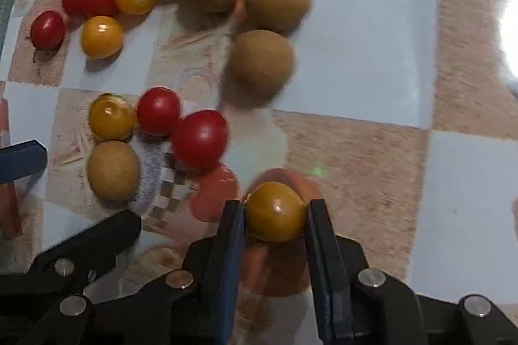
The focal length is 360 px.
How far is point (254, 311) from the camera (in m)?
0.133
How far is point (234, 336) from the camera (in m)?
0.134
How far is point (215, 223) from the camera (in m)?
0.142
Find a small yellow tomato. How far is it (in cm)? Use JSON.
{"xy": [275, 211], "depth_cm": 11.3}
